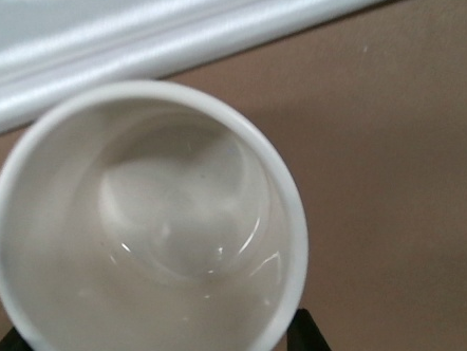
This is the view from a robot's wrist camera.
In the camera on the hand, the mug @ [150, 240] is how much up or down from the gripper center line? Tell me briefly. Around 23 millimeters up, I think.
Work out how far left or right the mug @ [150, 240] is from the claw. Tell me briefly. Best guess: 10 millimeters to the left.
Would the mug @ [150, 240] remain out ahead of the end effector after it moves 40 millimeters forward? Yes or no? no
